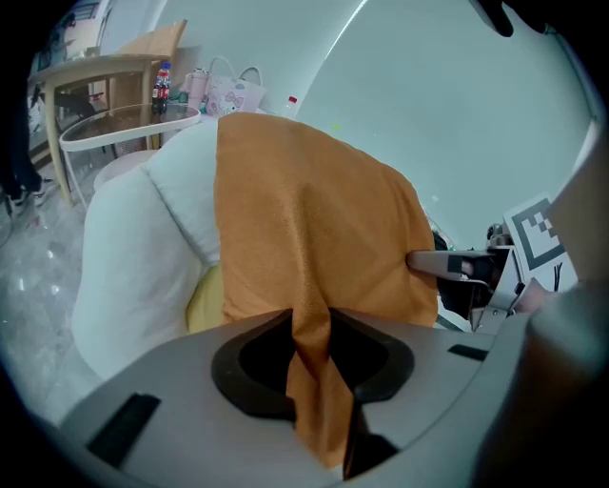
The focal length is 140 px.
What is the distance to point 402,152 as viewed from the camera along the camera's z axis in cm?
54.1

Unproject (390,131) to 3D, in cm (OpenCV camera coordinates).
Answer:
(38.2, -50.1, 49.9)

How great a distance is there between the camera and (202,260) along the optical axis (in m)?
0.30

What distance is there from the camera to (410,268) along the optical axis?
0.15 meters

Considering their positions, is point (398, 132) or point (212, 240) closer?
point (212, 240)

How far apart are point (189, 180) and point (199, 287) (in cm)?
22.8

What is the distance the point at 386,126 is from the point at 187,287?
0.90 meters

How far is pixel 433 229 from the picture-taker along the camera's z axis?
0.70 meters

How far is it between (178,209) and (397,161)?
33.17 inches

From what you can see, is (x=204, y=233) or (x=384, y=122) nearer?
(x=204, y=233)

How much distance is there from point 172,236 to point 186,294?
118 mm

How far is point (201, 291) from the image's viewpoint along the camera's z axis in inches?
10.27

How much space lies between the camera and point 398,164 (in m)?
0.58

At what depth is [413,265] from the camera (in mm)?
146

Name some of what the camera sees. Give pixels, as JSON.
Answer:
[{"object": "glass-topped table", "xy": [125, 118]}]

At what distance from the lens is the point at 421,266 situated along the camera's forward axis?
14.0 cm

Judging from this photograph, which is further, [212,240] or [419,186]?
[419,186]

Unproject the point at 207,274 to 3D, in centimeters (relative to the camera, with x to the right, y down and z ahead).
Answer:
(-23.9, 7.9, 30.5)
